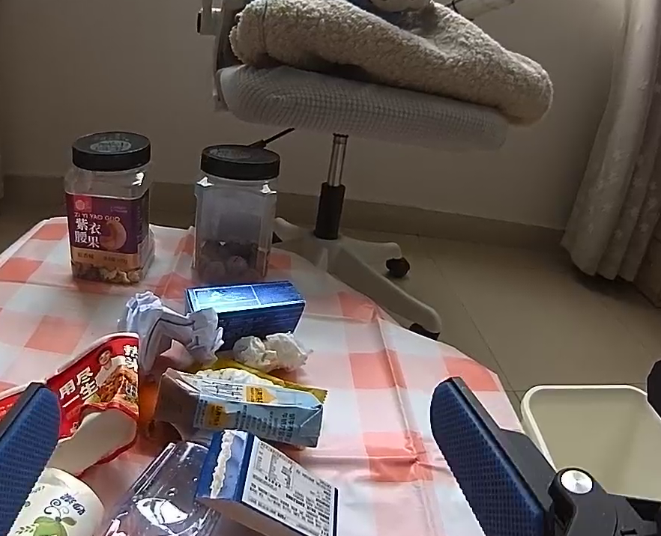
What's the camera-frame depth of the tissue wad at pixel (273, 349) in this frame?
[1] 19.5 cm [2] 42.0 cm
[2] 42.0 cm
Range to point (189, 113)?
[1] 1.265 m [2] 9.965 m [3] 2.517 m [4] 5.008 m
[1] 1.265 m
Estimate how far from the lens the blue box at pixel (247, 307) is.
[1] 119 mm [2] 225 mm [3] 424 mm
[3] 424 mm
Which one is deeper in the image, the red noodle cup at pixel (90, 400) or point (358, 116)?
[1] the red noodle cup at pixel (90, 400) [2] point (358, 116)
[2] point (358, 116)
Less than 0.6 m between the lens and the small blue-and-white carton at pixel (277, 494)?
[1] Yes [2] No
[1] Yes
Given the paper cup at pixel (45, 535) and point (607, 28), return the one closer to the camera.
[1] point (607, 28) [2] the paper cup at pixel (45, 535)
[2] the paper cup at pixel (45, 535)
